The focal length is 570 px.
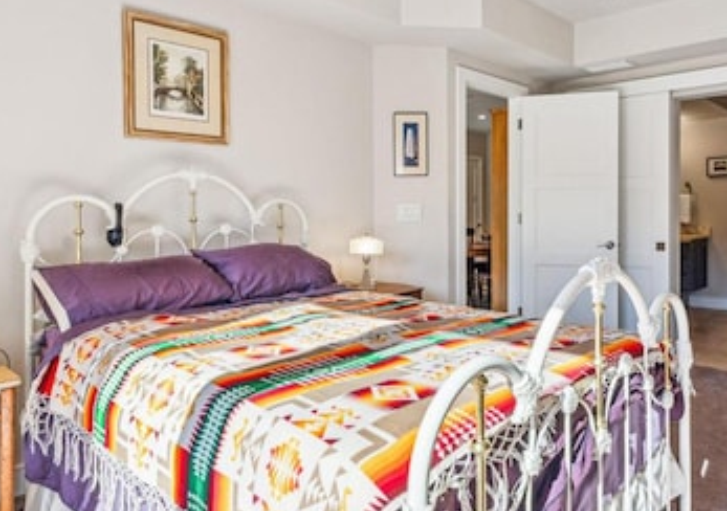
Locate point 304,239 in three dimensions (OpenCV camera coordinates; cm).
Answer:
(-32, -10, 351)

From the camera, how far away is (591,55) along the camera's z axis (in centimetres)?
413

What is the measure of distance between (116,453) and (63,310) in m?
0.79

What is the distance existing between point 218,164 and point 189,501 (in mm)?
2142

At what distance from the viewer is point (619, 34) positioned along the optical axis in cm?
396

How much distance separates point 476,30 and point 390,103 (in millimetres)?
788

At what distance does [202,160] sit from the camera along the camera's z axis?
3.20 meters

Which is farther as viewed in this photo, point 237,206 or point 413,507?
point 237,206

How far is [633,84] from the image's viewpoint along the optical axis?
13.8 ft

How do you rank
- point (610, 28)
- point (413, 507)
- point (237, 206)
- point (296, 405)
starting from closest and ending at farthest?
1. point (413, 507)
2. point (296, 405)
3. point (237, 206)
4. point (610, 28)

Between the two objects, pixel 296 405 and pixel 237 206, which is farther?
pixel 237 206

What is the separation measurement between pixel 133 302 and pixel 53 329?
0.92 feet

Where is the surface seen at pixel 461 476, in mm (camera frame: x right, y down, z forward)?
(198, 423, 1107)

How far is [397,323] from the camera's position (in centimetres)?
214

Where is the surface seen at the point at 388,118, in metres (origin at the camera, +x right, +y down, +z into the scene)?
(0.20, -0.97, 3.96)

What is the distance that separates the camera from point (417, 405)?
4.36 ft

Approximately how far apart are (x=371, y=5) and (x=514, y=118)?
1.70 m

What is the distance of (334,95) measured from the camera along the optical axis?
3748 mm

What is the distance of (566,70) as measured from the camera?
4333mm

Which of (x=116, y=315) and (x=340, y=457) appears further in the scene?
(x=116, y=315)

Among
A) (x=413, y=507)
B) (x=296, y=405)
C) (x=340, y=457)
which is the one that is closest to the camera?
(x=413, y=507)

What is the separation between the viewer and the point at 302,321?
223 centimetres

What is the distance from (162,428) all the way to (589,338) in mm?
1297
